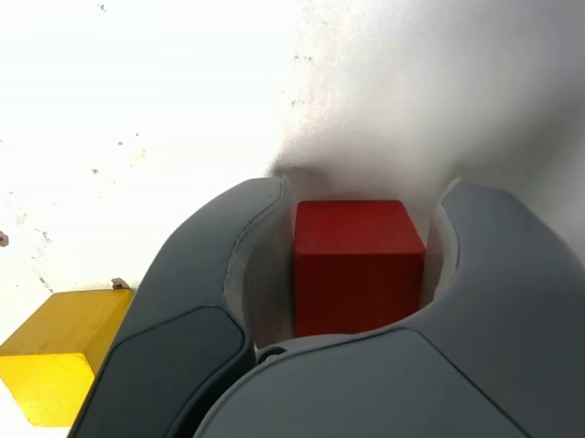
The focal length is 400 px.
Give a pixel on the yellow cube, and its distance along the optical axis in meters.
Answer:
(54, 351), 0.145 meters

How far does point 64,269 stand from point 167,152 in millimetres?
79

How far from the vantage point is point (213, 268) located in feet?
0.277

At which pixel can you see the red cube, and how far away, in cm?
(359, 268), 11.4 cm

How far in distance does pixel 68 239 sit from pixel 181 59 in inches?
3.69

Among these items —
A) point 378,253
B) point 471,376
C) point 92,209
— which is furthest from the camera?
point 92,209

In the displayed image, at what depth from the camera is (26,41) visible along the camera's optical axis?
0.438ft

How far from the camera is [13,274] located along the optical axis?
17.9 centimetres

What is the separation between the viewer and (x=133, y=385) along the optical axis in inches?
2.50

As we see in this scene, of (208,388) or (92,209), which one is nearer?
(208,388)

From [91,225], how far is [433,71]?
5.72 inches

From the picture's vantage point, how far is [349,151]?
5.66 inches

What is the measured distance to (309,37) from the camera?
0.419 ft

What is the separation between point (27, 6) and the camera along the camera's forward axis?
0.421 feet

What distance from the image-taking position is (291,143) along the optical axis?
5.66 inches

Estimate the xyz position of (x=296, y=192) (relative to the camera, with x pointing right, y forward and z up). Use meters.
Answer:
(0.001, 0.152, 0.010)

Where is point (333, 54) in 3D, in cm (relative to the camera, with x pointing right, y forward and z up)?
(1.3, 13.0, 5.4)

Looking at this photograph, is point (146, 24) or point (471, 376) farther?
point (146, 24)

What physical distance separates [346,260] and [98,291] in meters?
0.126
